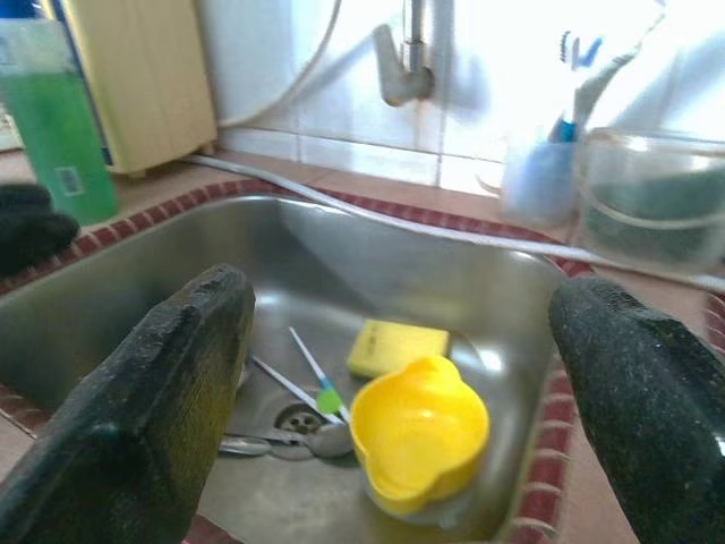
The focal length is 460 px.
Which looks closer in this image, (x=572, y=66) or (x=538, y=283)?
(x=572, y=66)

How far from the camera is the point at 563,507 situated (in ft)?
0.606

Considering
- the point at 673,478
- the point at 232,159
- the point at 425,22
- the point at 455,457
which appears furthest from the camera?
the point at 232,159

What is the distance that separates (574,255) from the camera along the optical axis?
1.164 feet

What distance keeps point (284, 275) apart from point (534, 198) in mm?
286

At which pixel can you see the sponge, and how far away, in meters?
(397,346), 0.458 meters

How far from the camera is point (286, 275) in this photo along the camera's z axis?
0.533 metres

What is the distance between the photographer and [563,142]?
1.186 ft

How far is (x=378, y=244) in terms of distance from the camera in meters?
0.461

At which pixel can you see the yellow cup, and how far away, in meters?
(420,436), 0.352 meters

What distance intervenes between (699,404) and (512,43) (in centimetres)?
41.6

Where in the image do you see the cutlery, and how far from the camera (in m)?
(309, 401), 0.435 m

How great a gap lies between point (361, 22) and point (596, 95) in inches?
9.59

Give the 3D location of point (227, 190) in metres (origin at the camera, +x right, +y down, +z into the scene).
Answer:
(-0.152, -0.081, 0.509)

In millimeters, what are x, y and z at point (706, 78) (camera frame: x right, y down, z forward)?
(265, -142, 352)

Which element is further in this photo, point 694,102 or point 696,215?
point 694,102

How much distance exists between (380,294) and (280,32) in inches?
12.28

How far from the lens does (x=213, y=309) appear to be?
76 mm

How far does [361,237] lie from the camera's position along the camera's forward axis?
0.468 metres

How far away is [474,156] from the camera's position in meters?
0.466
